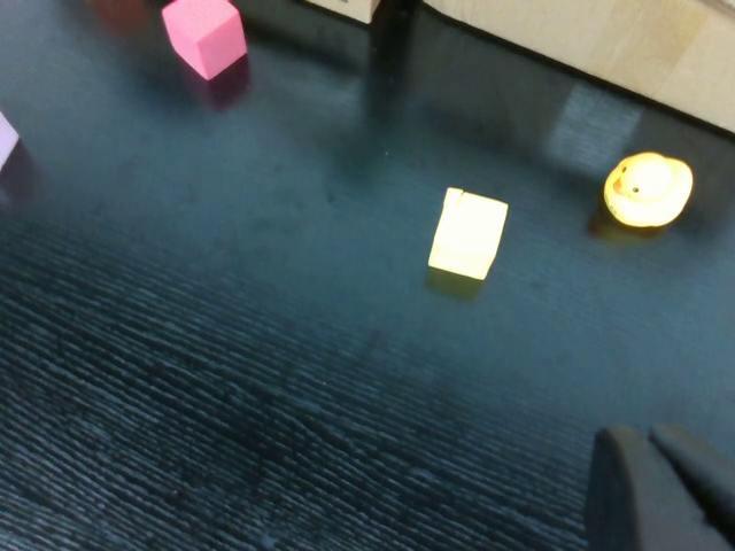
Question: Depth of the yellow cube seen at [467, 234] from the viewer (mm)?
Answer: It's about 388 millimetres away.

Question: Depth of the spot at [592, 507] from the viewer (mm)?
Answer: It's about 117 millimetres away.

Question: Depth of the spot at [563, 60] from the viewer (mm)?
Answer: It's about 479 millimetres away.

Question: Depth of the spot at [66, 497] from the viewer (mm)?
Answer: It's about 367 millimetres away.

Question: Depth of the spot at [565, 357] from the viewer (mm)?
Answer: It's about 404 millimetres away.

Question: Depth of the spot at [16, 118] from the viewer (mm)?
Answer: It's about 446 millimetres away.

